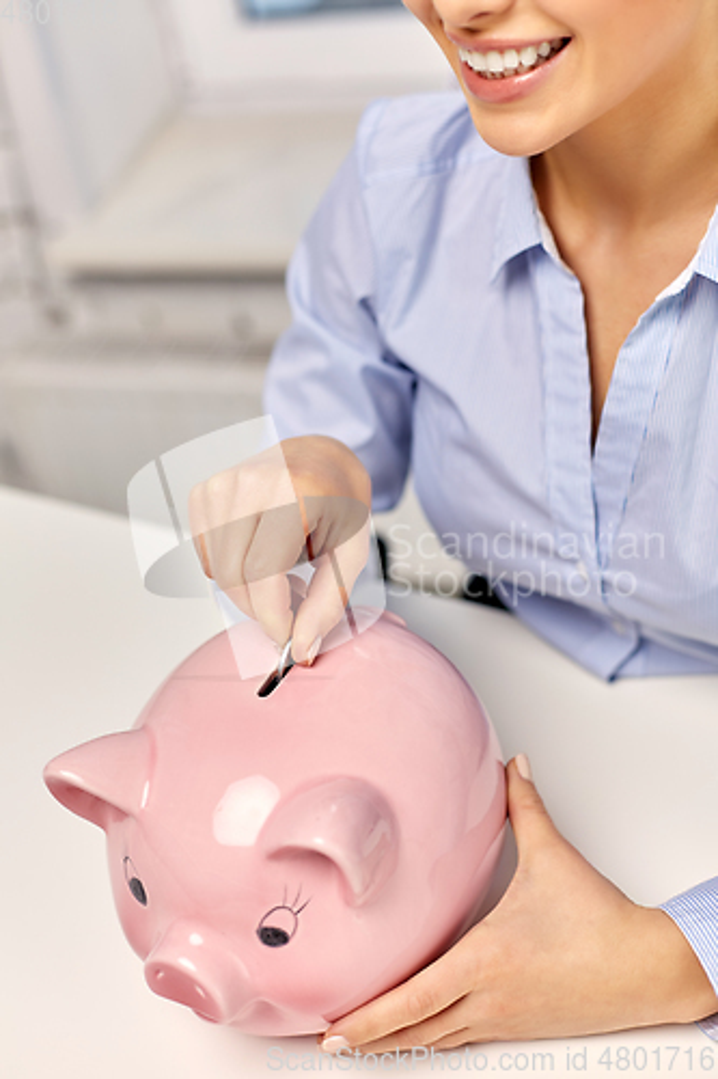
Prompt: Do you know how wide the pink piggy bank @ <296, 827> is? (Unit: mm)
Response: 200 millimetres

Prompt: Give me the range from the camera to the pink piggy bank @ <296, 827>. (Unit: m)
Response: 0.747 metres

